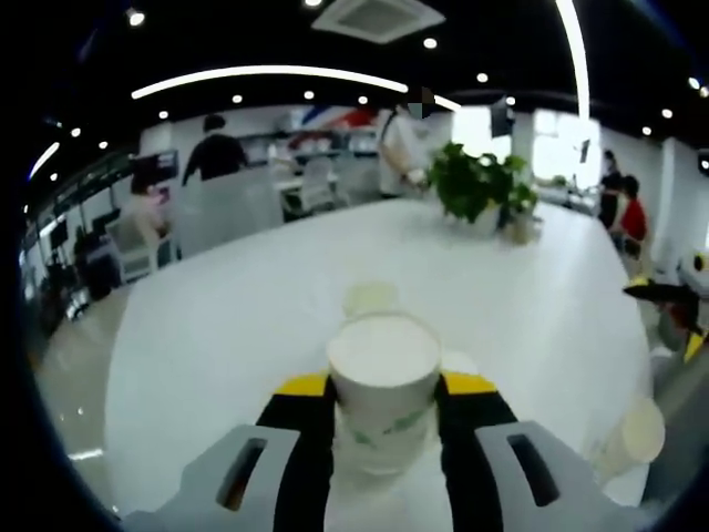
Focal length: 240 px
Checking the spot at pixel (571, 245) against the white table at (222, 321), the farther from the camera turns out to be the spot at pixel (571, 245).
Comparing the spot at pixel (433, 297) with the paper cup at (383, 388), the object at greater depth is the spot at pixel (433, 297).
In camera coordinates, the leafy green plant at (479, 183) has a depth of 23 in.
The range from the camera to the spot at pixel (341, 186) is 108 in.
